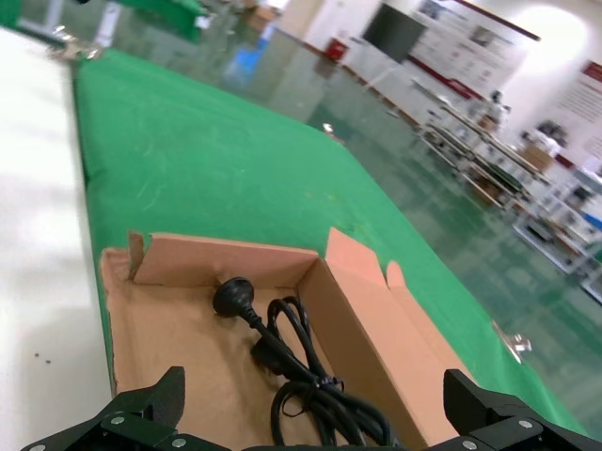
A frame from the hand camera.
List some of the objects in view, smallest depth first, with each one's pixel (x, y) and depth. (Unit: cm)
- black power cable: [322, 396]; 25.1 cm
- open cardboard box: [371, 333]; 33.6 cm
- open cardboard box: [531, 153]; 451.1 cm
- white wall poster: [578, 112]; 494.1 cm
- open cardboard box: [261, 17]; 502.9 cm
- white wall poster: [471, 50]; 575.2 cm
- black monitor screen: [394, 33]; 612.7 cm
- red box: [336, 50]; 631.5 cm

